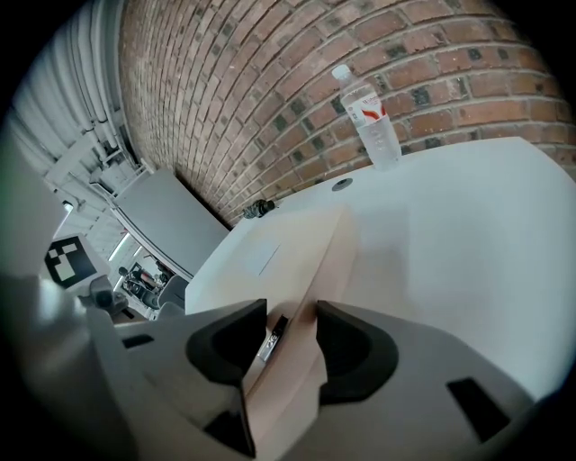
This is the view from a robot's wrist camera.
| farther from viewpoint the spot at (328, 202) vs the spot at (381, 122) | the spot at (328, 202) |
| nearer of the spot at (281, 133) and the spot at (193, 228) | the spot at (281, 133) |
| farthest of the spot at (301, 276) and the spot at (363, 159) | the spot at (363, 159) |
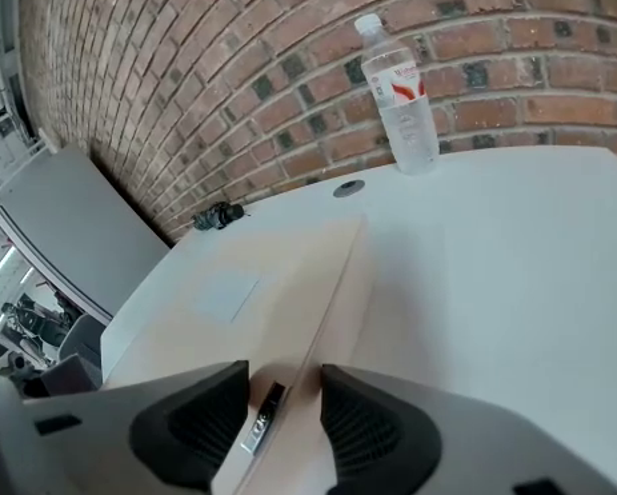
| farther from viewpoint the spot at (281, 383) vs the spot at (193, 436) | the spot at (281, 383) |
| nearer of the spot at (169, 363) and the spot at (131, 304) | the spot at (169, 363) |
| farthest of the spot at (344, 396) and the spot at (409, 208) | the spot at (409, 208) |
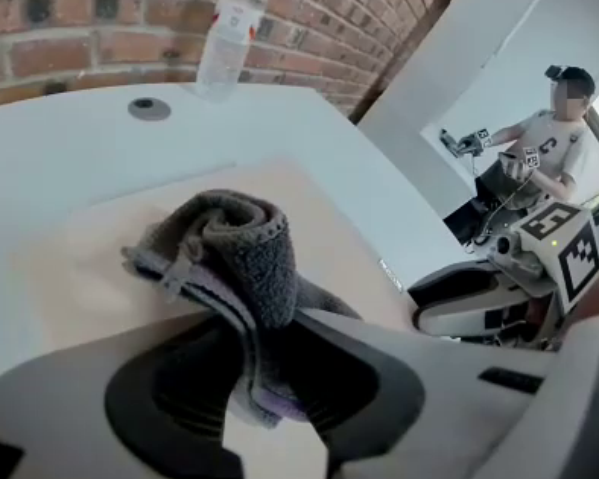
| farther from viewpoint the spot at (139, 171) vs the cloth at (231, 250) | the spot at (139, 171) |
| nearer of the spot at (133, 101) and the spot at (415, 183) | the spot at (133, 101) |
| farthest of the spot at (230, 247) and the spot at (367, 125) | the spot at (367, 125) |
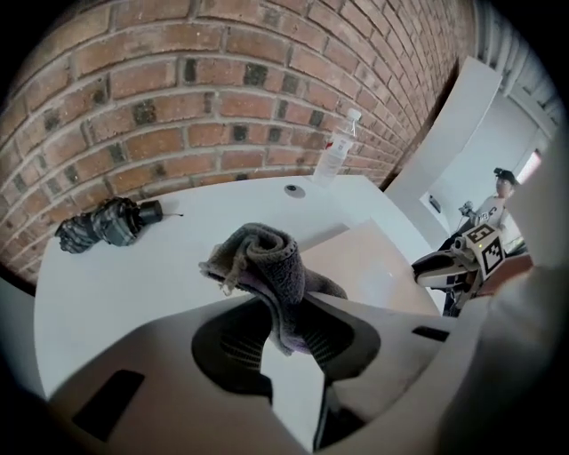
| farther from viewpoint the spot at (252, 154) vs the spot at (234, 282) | the spot at (252, 154) |
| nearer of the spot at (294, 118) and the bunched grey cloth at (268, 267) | the bunched grey cloth at (268, 267) |
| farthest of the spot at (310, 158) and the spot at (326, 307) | the spot at (310, 158) |
